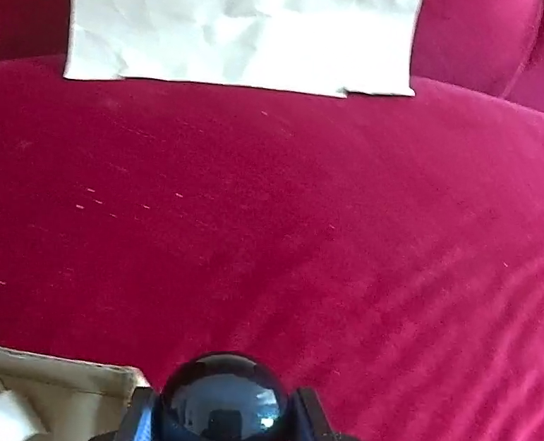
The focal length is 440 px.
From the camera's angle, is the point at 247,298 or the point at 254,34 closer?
the point at 247,298

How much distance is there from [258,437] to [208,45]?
1.077 feet

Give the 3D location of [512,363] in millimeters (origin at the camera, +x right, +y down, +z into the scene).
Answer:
(164, 88, 246)

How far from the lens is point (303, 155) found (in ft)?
1.03

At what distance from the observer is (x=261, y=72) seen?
13.84 inches

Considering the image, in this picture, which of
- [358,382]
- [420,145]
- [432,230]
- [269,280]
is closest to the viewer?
[358,382]

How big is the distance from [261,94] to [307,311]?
184 millimetres

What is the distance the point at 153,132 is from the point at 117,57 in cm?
9.5

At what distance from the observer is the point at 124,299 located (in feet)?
0.80

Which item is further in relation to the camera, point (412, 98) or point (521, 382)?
point (412, 98)

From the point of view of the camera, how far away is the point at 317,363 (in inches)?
9.28

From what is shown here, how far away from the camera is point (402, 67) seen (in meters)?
0.37

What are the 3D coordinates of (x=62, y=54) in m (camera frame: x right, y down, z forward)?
(-0.202, -0.175, 0.376)

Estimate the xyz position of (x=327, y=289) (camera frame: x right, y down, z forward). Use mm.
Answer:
(34, 41, 260)

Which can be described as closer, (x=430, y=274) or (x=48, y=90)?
(x=430, y=274)

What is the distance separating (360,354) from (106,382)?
14.3 cm

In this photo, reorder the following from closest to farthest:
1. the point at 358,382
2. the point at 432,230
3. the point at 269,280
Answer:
the point at 358,382, the point at 269,280, the point at 432,230

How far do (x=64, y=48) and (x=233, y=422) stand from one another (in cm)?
40.8

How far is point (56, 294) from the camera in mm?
238

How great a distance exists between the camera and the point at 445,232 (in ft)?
0.95

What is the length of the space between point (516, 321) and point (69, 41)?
1.494 ft

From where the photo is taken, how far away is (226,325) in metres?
0.24

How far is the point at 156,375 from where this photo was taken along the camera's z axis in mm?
222
